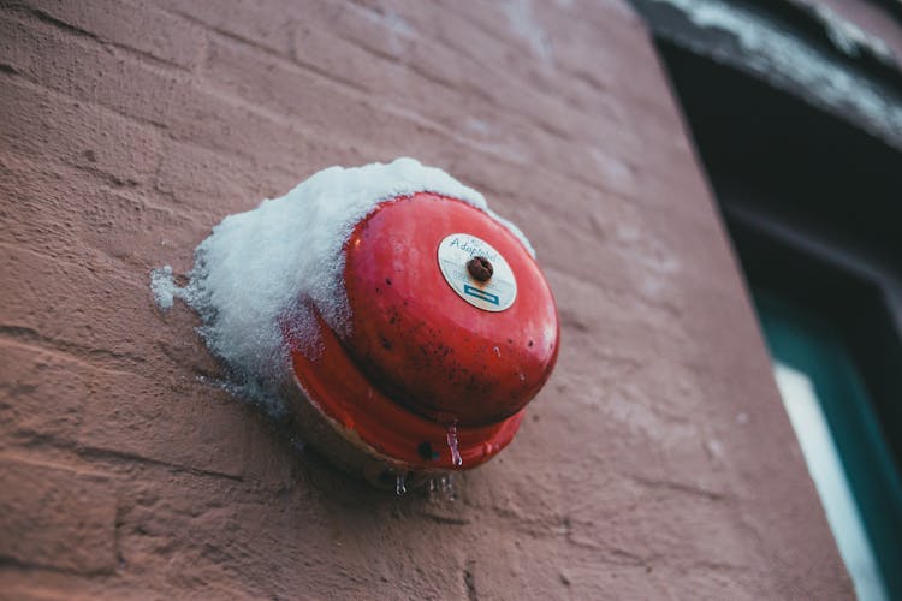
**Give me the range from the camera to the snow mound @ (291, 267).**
Estimated at 59.5 centimetres.

